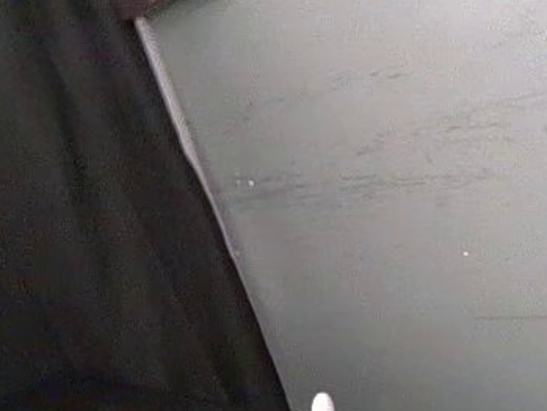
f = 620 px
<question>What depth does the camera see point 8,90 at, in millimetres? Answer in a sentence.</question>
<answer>Looking through the camera, point 8,90 is about 913 millimetres away.</answer>
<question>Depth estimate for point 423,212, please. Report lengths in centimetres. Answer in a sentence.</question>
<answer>Measured from the camera, point 423,212 is 79.1 centimetres away.</answer>
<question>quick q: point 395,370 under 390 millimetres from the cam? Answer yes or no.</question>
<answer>No</answer>
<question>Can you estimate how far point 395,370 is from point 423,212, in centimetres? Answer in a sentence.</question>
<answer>The Euclidean distance from point 423,212 to point 395,370 measures 27.4 centimetres.</answer>
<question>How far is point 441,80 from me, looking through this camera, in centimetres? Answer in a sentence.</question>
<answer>Point 441,80 appears at a camera distance of 71.1 centimetres.</answer>
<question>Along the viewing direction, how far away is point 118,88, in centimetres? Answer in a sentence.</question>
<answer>In this image, the depth of point 118,88 is roughly 96.9 centimetres.</answer>
